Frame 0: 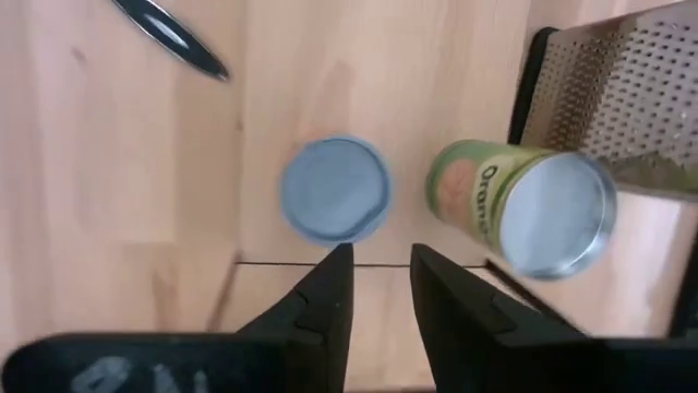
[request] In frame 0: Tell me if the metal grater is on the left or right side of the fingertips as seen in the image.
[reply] Right.
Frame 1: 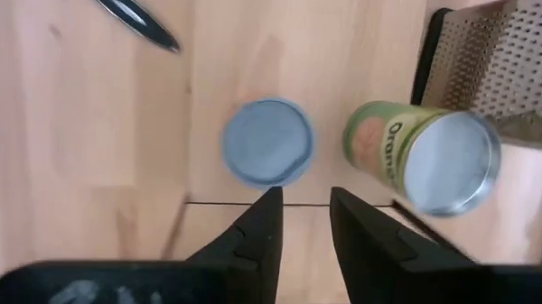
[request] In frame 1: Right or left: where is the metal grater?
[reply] Right.
